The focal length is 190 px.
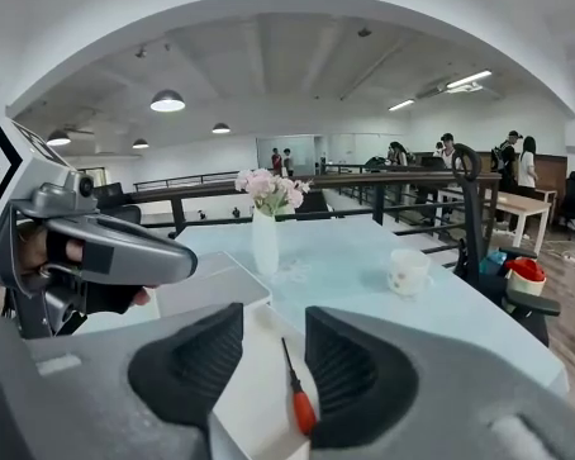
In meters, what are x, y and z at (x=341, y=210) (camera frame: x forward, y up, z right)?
(1.219, 0.120, 0.351)

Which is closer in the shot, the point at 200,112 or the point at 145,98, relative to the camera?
the point at 145,98

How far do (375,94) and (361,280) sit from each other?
6.59 metres

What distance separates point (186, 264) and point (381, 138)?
685.6 cm

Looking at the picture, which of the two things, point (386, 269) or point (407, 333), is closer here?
point (407, 333)

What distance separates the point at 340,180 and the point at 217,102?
520.5cm

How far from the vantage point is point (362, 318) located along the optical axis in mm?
91

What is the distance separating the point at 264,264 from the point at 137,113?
6.19 m

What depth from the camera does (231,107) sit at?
456.9cm

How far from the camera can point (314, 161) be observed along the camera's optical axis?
554.9 cm

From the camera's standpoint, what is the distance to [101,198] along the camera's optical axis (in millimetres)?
878

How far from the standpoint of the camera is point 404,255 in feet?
1.56

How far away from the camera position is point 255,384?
10.06 inches

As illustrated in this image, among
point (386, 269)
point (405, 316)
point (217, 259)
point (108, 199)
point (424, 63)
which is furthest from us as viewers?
point (424, 63)

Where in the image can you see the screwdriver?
(299, 393)

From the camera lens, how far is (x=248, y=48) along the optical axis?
2606 millimetres

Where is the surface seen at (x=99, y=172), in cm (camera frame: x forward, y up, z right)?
(410.5, 162.4, -570.8)

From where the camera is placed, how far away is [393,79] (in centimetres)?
382.7
